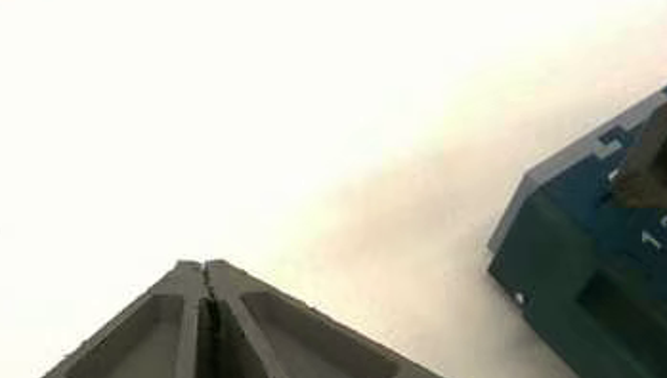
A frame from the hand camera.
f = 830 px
From the camera, how far is pixel (656, 39)?
Answer: Somewhere near 63.7 cm.
depth from camera for pixel (522, 375)
Answer: Approximately 47.9 cm.
Along the viewing direction, how far away is pixel (396, 0)?
Answer: Somewhere near 63.3 cm.
Pixel (620, 216) is how far from the camera?
Answer: 43.7 cm.
What's the depth to pixel (98, 147)?
Answer: About 52.4 cm.
Does the camera see pixel (497, 153) at a greater distance than pixel (576, 168)?
Answer: Yes.
